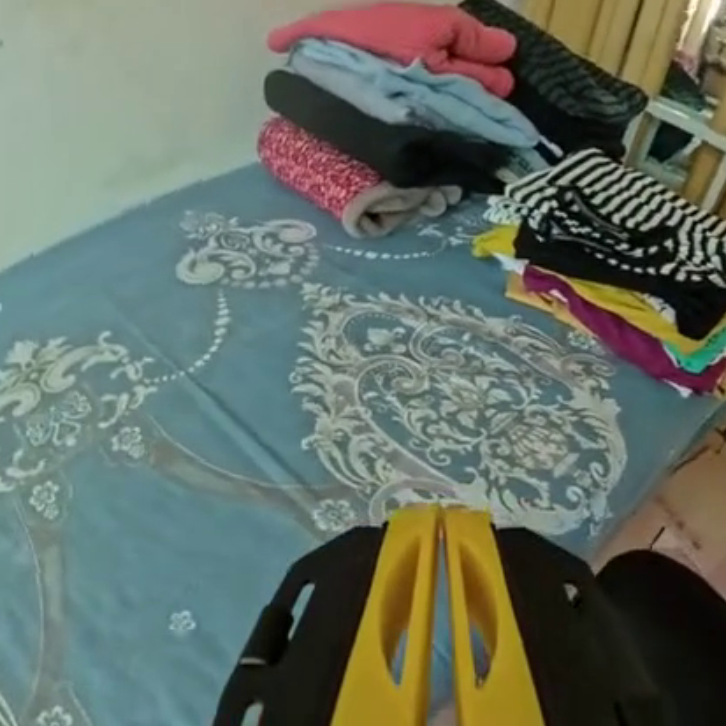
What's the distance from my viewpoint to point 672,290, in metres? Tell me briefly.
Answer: Approximately 0.479 meters.
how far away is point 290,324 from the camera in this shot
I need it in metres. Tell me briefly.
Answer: Roughly 0.616 meters from the viewpoint.
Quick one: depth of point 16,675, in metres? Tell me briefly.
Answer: 0.306 meters.
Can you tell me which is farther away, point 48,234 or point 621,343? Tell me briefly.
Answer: It's point 48,234.
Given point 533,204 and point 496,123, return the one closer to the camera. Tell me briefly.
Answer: Point 533,204 is closest.
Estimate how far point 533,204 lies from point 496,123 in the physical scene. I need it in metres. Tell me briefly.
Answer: Looks like 0.256 meters.
